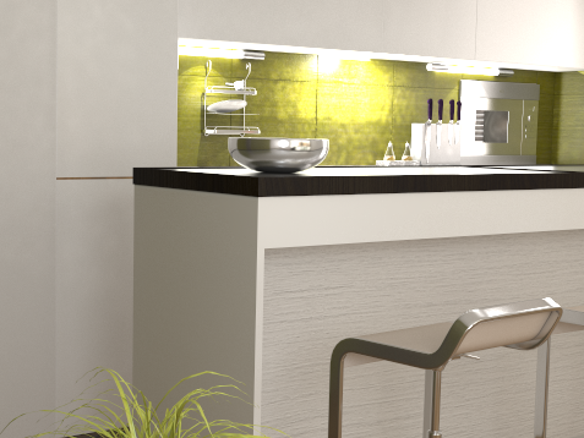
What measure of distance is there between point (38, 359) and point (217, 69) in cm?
167

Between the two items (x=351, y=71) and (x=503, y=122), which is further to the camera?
(x=503, y=122)

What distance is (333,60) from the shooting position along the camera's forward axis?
5.44m

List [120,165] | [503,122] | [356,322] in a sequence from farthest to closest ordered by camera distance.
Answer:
1. [503,122]
2. [120,165]
3. [356,322]

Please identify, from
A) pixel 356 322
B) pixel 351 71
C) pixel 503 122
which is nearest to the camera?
pixel 356 322

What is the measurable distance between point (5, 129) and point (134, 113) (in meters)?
0.54

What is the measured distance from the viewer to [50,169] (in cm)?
400

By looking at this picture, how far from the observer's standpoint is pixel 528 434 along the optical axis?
160 inches

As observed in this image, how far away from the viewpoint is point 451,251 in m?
3.72

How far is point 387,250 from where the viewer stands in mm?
3534

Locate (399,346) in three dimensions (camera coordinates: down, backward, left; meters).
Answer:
(0.31, -2.66, -0.26)

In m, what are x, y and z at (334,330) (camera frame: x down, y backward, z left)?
(0.35, -3.42, -0.13)

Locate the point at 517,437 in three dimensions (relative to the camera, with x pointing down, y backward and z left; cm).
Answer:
(81, -403, -83)

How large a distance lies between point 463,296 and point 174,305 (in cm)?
107

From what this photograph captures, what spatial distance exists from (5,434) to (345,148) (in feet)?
7.77

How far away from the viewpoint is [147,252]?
338cm

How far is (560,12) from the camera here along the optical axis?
599cm

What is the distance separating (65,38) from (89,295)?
3.20ft

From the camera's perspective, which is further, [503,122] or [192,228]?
[503,122]

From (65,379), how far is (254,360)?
1.39 m

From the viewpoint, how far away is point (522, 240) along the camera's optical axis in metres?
3.95

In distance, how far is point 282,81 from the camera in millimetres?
5247

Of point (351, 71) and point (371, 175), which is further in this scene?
point (351, 71)
